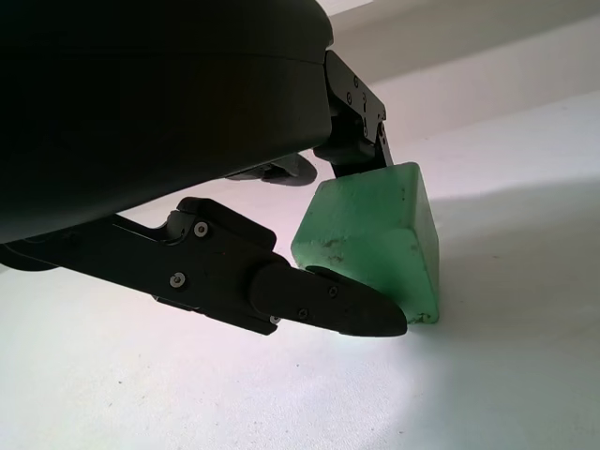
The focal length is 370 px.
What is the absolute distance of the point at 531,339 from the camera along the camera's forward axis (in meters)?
0.123

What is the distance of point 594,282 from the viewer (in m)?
0.135

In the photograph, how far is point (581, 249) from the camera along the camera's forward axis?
0.153 metres

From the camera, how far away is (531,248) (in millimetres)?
164

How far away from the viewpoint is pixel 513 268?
157 mm

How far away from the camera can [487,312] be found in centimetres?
14.0

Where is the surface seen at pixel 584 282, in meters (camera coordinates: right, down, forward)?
(0.107, 0.023, 0.137)

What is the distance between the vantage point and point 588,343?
4.53 inches

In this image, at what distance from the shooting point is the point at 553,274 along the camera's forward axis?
0.146m

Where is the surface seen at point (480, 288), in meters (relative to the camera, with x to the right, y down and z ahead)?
(0.076, 0.028, 0.153)

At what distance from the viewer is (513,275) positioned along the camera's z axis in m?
0.153
